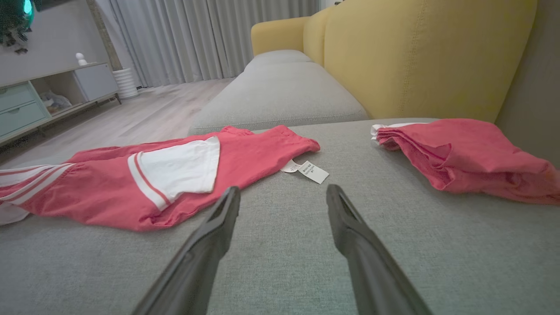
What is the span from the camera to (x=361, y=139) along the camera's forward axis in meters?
0.349

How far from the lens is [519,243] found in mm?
176

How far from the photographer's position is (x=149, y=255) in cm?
19.7

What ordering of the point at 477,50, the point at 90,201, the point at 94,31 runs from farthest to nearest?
the point at 94,31, the point at 477,50, the point at 90,201

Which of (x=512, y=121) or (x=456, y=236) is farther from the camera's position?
(x=512, y=121)

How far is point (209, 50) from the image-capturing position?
3.247 metres

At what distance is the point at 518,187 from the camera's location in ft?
0.664

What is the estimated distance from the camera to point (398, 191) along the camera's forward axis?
9.29 inches

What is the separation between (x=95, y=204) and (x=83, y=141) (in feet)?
6.474

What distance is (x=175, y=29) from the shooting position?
10.126ft

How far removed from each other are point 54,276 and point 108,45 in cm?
361.2

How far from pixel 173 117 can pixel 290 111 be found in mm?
1647

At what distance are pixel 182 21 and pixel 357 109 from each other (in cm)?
354.7

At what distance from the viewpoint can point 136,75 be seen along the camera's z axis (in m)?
3.383

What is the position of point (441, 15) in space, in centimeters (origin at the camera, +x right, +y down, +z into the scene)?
(34.4, -34.0, 43.8)

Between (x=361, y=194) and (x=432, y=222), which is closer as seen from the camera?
(x=432, y=222)

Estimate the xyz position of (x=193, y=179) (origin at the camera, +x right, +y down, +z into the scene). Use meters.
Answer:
(-0.110, 0.006, 0.271)

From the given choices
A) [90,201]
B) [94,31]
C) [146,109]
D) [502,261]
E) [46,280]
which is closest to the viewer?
[502,261]

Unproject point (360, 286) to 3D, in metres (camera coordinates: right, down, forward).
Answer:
(0.026, 0.036, 0.068)

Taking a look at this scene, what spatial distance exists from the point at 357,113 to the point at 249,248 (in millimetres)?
536

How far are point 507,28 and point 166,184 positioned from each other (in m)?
0.750

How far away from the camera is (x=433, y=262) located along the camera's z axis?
0.171m

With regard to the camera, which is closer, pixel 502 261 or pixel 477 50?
pixel 502 261
